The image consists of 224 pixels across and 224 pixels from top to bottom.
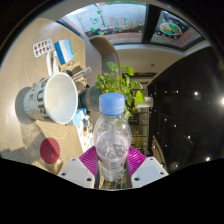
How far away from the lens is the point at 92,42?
84.1cm

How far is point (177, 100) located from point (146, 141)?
470.0 centimetres

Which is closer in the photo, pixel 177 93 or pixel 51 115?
pixel 51 115

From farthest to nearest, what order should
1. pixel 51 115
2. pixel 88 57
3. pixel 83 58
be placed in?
pixel 88 57 → pixel 83 58 → pixel 51 115

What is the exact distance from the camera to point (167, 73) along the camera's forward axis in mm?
2692

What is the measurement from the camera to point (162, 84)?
3.57 m

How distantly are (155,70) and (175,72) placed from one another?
81.2cm

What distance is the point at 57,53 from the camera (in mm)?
212

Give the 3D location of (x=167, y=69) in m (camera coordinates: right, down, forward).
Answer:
(1.959, -1.499, 2.375)

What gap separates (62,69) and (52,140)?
25.3 cm

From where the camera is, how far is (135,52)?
147.7 centimetres

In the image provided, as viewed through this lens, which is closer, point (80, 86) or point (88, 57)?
point (80, 86)

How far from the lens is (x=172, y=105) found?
2.94 metres

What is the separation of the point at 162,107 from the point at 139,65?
8.763 ft

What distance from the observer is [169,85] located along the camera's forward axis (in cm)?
293.6

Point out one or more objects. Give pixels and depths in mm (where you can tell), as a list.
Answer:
- leafy green plant [120,82]: 331 mm
- light wooden tabletop [20,125]
- pale blue cap [112,104]
- blue-and-white box [64,50]: 221 mm
- white ice-cube-like tray [42,48]
- large white mug [55,98]: 161 mm

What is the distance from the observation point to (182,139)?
2.18m

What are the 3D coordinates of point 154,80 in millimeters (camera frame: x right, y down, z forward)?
(2309, -1709, 4202)
